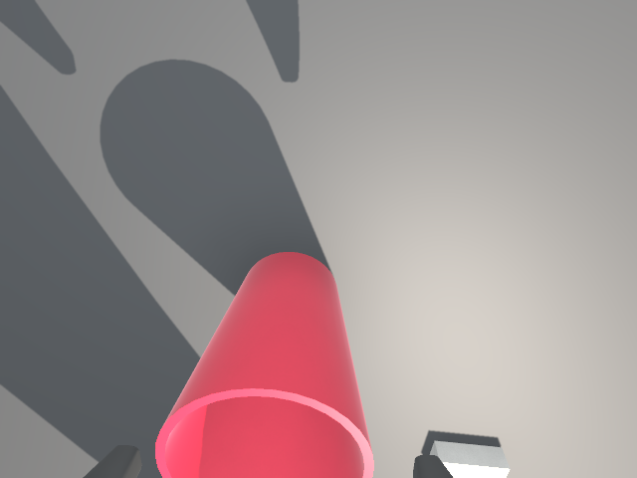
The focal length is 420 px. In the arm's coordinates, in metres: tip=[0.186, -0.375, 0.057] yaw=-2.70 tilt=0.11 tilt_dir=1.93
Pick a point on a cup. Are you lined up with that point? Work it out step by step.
Cup: pixel (279, 359)
Spot straight below the gripper: (299, 275)
Offset right in the image ≈ -0.002 m
Offset up in the image ≈ 0.011 m (measured in the arm's xy plane; from this camera angle, the point appears below the landing spot)
Image right, in the arm's axes = (cos(yaw), sin(yaw)) = (cos(-2.70), sin(-2.70)) = (-0.904, -0.427)
Image up, in the arm's axes = (-sin(yaw), cos(yaw)) = (0.427, -0.904)
Move = offset right × image right + offset up × image up = -0.002 × (-0.904, -0.427) + 0.011 × (0.427, -0.904) = (0.007, -0.009) m
New position = tip + move = (0.186, -0.375) + (0.007, -0.009) = (0.193, -0.384) m
Length of the move = √(0.007² + (-0.009)²) = 0.011 m
Lined up (within 0.02 m)? 0.011 < 0.02, so yes
